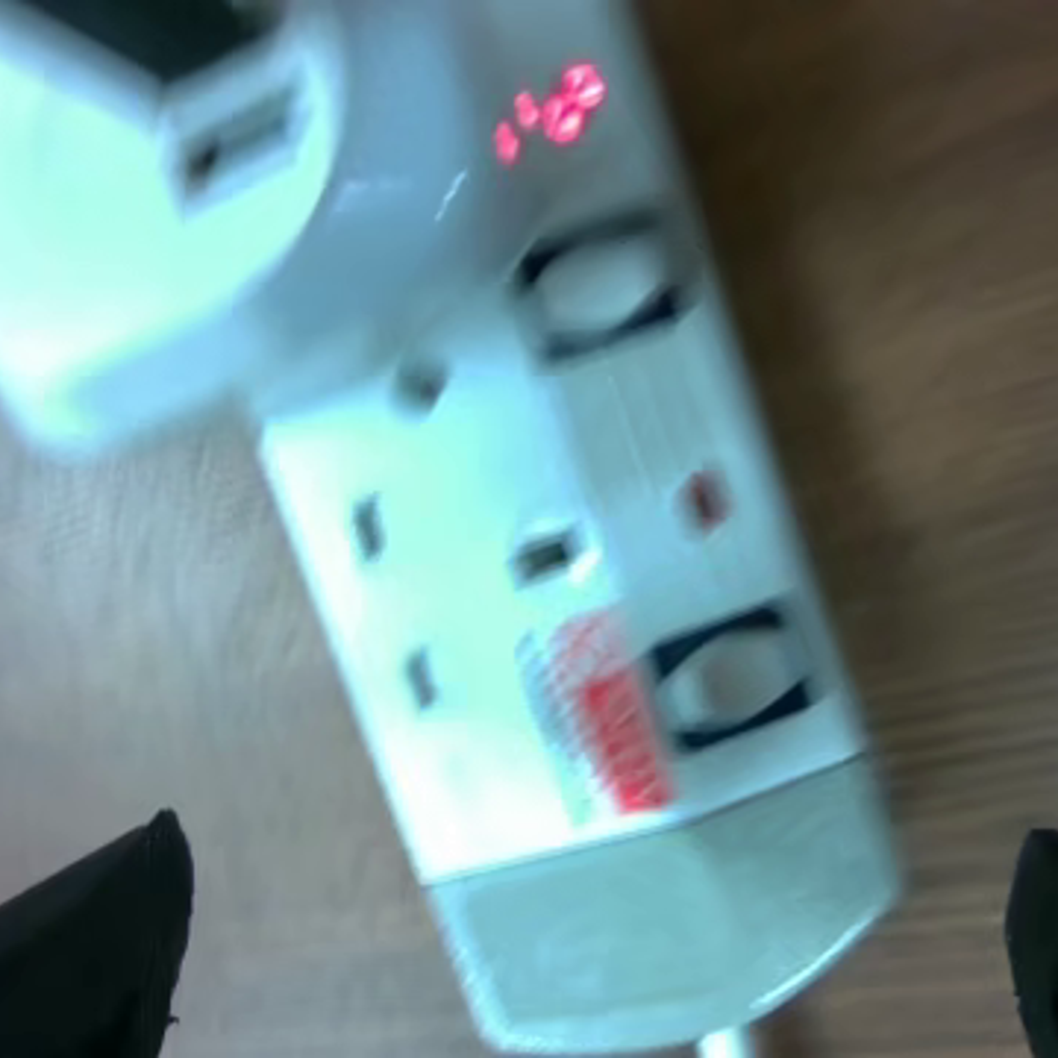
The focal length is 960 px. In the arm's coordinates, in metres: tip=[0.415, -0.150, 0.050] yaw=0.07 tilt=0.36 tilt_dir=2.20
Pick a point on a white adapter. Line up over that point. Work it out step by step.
White adapter: pixel (345, 230)
Spot straight below the gripper: (649, 752)
Error right in the image ≈ -0.027 m
Error up in the image ≈ 0.064 m
Image right, in the arm's axes = (cos(yaw), sin(yaw)) = (cos(0.07), sin(0.07)) = (0.998, 0.070)
Image up, in the arm's axes = (-sin(yaw), cos(yaw)) = (-0.070, 0.998)
Move = error right × image right + error up × image up = -0.027 × (0.998, 0.070) + 0.064 × (-0.070, 0.998) = (-0.031, 0.062) m
Goal = tip + move = (0.415, -0.150) + (-0.031, 0.062) = (0.384, -0.088) m
Distance to move = √((-0.031)² + 0.062²) = 0.069 m
Lined up before moving (within 0.02 m)? 0.069 ≥ 0.02, so no
